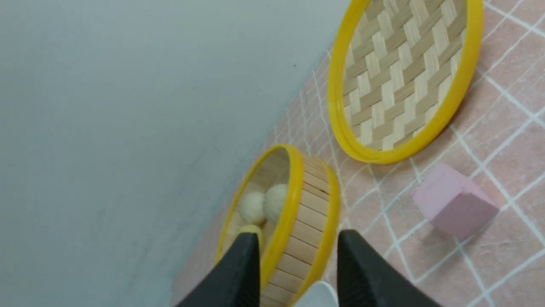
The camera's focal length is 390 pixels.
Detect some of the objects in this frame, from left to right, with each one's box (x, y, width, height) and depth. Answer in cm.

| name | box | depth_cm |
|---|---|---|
| round bamboo basket | [215, 145, 125, 162] | 41.3 |
| white ball | [238, 191, 27, 35] | 57.8 |
| white ball | [264, 184, 24, 40] | 47.2 |
| woven bamboo tray | [328, 0, 154, 164] | 42.1 |
| yellow object | [328, 0, 155, 164] | 47.1 |
| pink block | [412, 163, 87, 78] | 25.4 |

